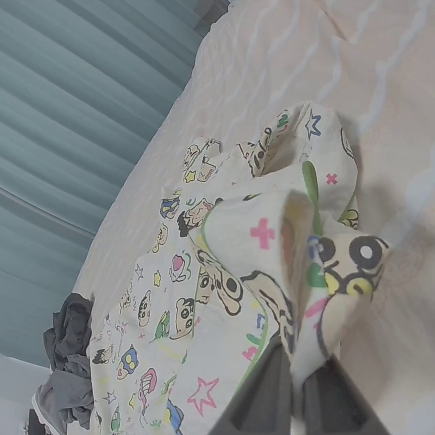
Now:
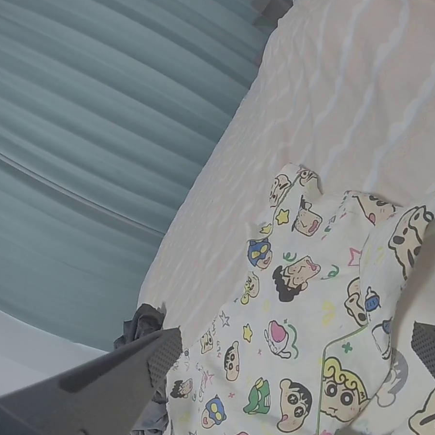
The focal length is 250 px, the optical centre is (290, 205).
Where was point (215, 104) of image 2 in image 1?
[150, 103]
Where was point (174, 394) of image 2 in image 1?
[96, 361]
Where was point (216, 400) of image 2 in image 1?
[130, 351]
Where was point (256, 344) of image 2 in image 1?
[162, 285]
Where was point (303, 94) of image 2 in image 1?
[220, 84]
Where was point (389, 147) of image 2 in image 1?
[268, 110]
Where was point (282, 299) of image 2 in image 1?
[182, 235]
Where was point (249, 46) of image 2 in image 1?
[188, 49]
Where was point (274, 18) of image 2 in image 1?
[210, 22]
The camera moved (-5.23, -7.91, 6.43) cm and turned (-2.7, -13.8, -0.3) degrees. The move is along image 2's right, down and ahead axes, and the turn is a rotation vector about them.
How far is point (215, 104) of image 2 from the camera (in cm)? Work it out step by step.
Match in image 1: (150, 103)
Lens distortion: too large to triangulate
Depth ≈ 148.2 cm
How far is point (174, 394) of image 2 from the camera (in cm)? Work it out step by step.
Match in image 1: (96, 361)
Lens distortion: too large to triangulate
Depth ≈ 36.5 cm
